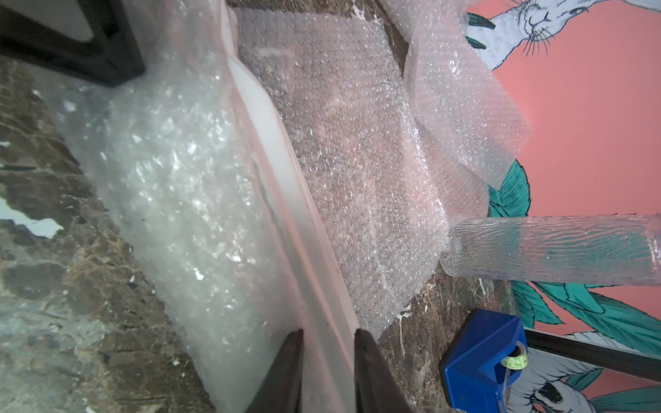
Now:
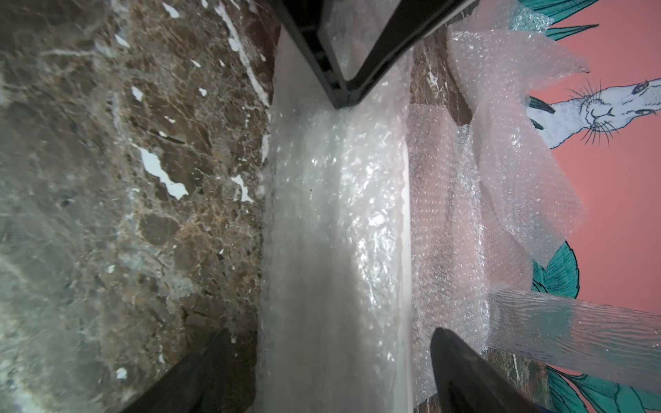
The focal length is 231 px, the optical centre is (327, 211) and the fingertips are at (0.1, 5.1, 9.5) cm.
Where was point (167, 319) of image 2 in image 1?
[82, 370]
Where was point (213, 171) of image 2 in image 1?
[92, 192]
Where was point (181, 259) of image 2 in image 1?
[80, 303]
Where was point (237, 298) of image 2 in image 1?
[167, 321]
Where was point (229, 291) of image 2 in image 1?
[155, 317]
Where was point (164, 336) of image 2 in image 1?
[84, 388]
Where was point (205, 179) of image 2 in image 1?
[82, 204]
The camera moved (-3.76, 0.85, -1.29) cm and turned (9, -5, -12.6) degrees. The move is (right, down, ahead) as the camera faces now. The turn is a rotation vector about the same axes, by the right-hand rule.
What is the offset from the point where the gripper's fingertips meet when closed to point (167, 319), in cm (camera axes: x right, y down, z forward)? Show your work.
In image 1: (82, 370)
Lens distortion: small
Without the rotation = (82, 370) rotated by (-9, 5, 12.6) degrees = (67, 352)
Shift in x = 67 − 167 = -100 px
Pixels from centre = 67 − 327 = -260 px
Depth = (focal length × move right − pixels from centre × move ahead) / shift = (231 × (-3.76) − (-260) × (-1.29)) / (-100) = (-868.56 − 335.4) / (-100) = -1203.96 / (-100) = 12.0 cm
Right of the camera ≈ -8.3 cm
Down from the camera ≈ 5.2 cm
Offset = (right, down, depth) − fingertips = (-8.3, 5.2, 12.0) − (0.1, 5.1, 9.5) = (-8.4, 0.1, 2.5) cm
Would closing now pinch that exact spot? no
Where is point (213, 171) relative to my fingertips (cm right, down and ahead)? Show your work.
In image 1: (92, 192)
Lens distortion: small
Without the rotation = (92, 192) rotated by (-9, 5, 12.6) degrees = (138, 184)
Shift in x = 138 − 213 = -75 px
Pixels from centre = 138 − 327 = -189 px
Depth = (focal length × move right − pixels from centre × move ahead) / shift = (231 × (-3.76) − (-189) × (-1.29)) / (-75) = (-868.56 − 243.81) / (-75) = -1112.37 / (-75) = 14.8 cm
Right of the camera ≈ -7.2 cm
Down from the camera ≈ -2.4 cm
Offset = (right, down, depth) − fingertips = (-7.2, -2.4, 14.8) − (0.1, 5.1, 9.5) = (-7.3, -7.5, 5.3) cm
Would closing now pinch that exact spot? no
